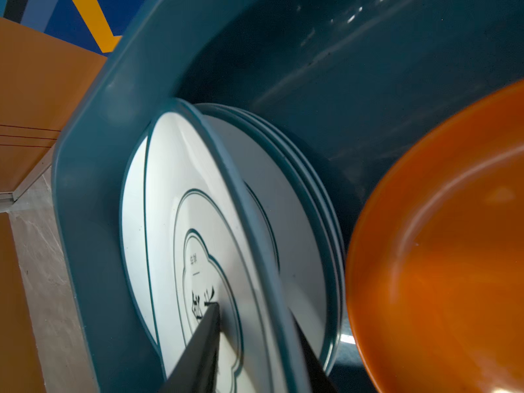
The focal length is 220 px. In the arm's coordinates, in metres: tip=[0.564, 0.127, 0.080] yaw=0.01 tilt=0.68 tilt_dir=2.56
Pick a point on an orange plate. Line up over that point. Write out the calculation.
Orange plate: at (458, 262)
Going straight down, the gripper lands at: (244, 316)
Error right in the image ~ 0.073 m
Error up in the image ~ 0.023 m
Image right, in the arm's axes = (cos(yaw), sin(yaw)) = (cos(0.01), sin(0.01)) = (1.000, 0.010)
Image up, in the arm's axes = (-sin(yaw), cos(yaw)) = (-0.010, 1.000)
Move = error right * image right + error up * image up = 0.073 * (1.000, 0.010) + 0.023 * (-0.010, 1.000) = (0.073, 0.024) m
New position = tip + move = (0.564, 0.127) + (0.073, 0.024) = (0.637, 0.151) m
Length of the move = sqrt(0.073**2 + 0.024**2) = 0.077 m
Lined up to begin with (within 0.02 m)? 0.077 >= 0.02, so no
